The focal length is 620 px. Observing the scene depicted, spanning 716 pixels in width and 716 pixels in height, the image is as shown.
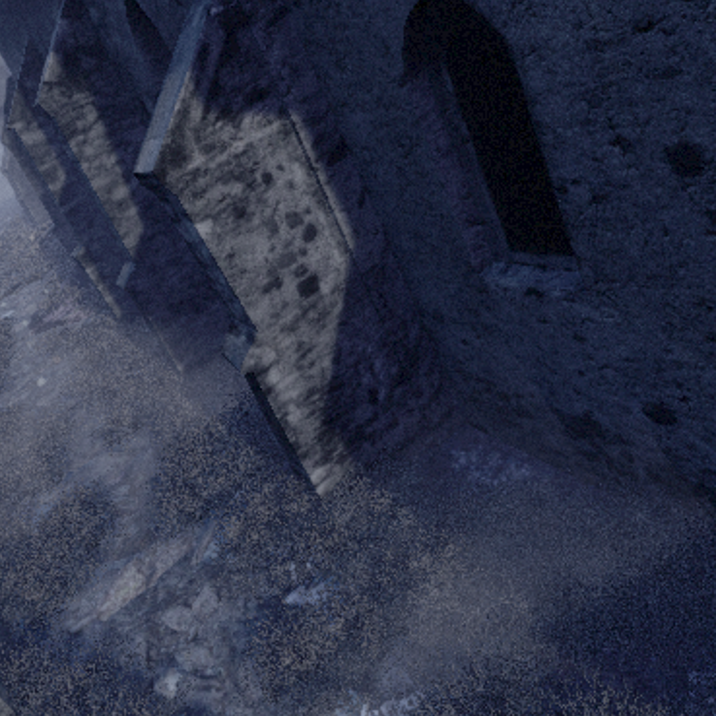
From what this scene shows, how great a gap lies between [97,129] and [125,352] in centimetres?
464

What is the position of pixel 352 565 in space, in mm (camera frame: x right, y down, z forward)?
(-96, 1789, 5670)

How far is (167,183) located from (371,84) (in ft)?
5.75

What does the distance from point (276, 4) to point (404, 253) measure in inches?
94.5

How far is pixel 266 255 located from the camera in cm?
532

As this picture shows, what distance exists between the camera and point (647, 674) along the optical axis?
176 inches

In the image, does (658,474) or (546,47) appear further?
(658,474)

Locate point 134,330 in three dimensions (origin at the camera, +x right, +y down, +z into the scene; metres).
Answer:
(-4.80, -0.59, 12.71)

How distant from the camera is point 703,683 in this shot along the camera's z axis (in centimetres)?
441

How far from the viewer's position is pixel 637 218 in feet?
12.1

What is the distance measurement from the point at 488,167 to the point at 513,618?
3.17m

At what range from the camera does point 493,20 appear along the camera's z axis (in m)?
3.49

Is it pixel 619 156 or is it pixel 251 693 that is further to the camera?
pixel 251 693

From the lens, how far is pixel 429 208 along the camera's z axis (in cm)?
507

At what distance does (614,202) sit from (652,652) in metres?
2.91

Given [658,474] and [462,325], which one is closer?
[658,474]

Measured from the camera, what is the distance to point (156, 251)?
8921 millimetres

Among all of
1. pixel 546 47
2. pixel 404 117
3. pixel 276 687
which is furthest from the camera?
pixel 276 687

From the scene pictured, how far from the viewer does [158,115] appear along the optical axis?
193 inches

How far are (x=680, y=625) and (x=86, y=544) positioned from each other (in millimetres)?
6134

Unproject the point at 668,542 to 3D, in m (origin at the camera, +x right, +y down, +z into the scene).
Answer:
(2.14, 1.27, 4.93)

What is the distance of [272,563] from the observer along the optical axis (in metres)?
6.23

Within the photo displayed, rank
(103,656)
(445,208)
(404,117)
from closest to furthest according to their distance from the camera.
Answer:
1. (404,117)
2. (445,208)
3. (103,656)
